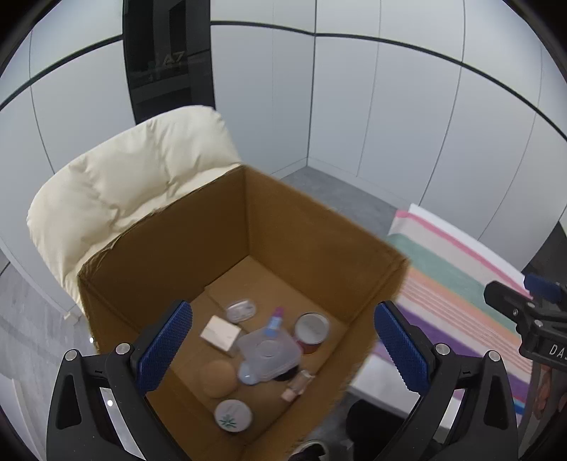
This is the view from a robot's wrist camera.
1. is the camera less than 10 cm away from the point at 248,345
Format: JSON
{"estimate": false}
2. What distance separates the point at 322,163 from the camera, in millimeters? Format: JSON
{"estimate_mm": 1532}
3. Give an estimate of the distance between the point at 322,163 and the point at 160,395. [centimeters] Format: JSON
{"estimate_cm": 161.2}
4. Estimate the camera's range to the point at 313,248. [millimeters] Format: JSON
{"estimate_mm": 329}
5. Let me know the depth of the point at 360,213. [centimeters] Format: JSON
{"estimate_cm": 125.6}
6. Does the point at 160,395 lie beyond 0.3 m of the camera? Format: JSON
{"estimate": false}
